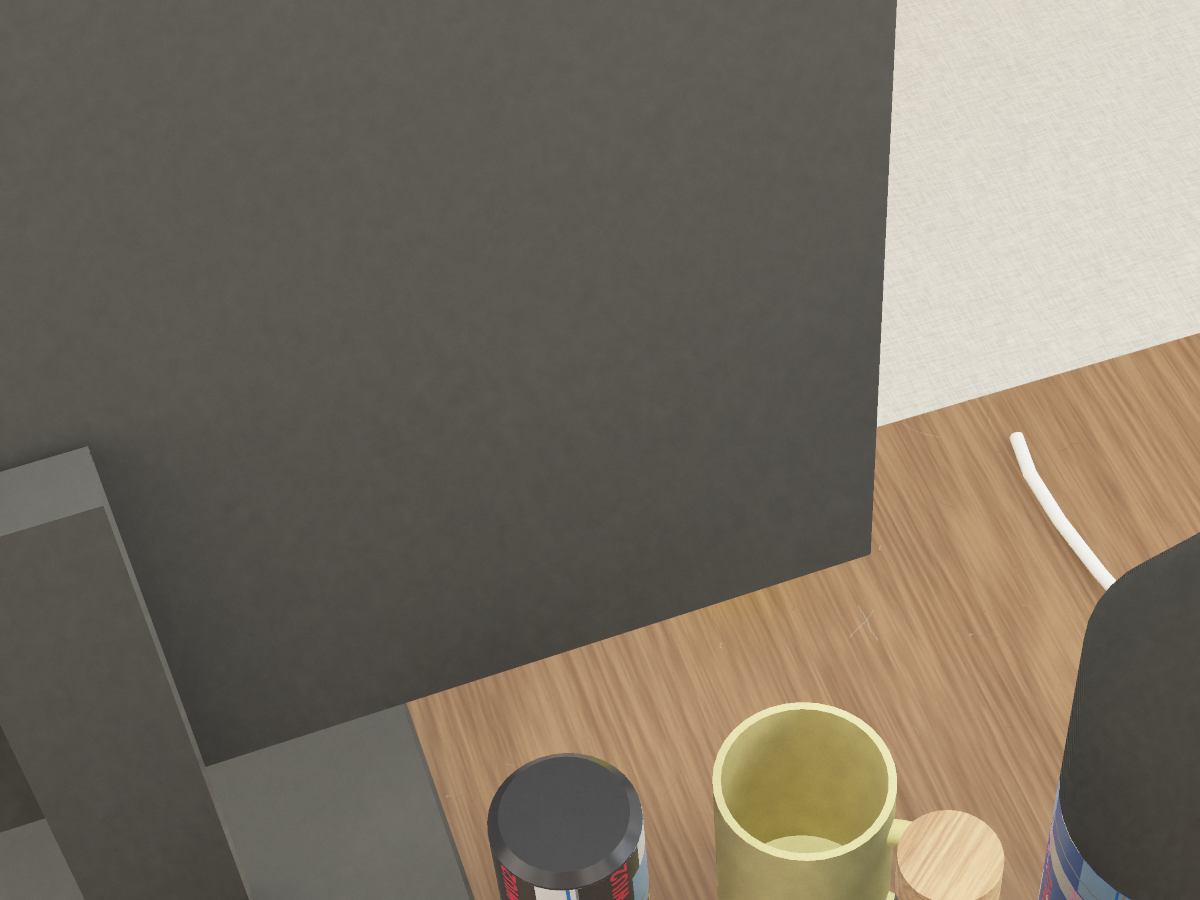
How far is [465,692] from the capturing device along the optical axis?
3.169 feet

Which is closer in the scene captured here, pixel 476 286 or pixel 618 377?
pixel 476 286

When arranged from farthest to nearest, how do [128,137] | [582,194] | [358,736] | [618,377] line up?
[358,736]
[618,377]
[582,194]
[128,137]

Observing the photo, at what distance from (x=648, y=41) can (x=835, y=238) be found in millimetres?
119

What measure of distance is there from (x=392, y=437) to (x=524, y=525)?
0.250 ft

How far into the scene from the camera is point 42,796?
30.48 inches

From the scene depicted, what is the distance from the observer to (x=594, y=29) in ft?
2.112

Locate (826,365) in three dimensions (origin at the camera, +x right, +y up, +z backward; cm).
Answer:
(7.8, 2.9, -78.8)

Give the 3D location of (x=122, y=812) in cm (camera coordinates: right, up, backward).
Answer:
(-16.7, -12.7, -79.6)

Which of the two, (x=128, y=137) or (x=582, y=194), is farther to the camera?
(x=582, y=194)

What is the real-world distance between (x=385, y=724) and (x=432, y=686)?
0.103 m

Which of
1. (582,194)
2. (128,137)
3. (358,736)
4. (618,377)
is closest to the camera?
(128,137)

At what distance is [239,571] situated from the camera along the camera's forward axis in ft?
2.508

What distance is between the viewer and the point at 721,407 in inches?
30.95

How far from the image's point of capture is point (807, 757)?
2.829 feet

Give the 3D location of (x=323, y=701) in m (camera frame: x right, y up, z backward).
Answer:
(-0.101, -0.092, -0.834)

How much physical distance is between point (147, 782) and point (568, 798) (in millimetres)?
147

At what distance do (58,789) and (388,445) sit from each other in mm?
167

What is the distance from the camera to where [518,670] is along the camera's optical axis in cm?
97.1

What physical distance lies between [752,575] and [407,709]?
174mm

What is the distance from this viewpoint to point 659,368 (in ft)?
2.494

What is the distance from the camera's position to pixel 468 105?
25.54 inches

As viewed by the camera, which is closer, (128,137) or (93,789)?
(128,137)
